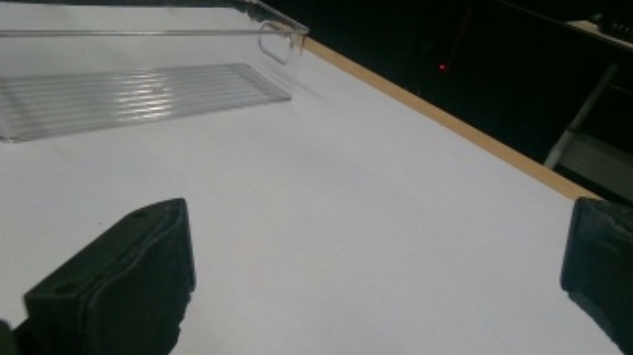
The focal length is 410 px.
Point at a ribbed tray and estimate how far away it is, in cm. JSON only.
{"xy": [76, 102], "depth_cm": 30.1}
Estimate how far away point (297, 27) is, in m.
0.396
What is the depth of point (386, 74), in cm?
164.0
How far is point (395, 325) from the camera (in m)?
0.227
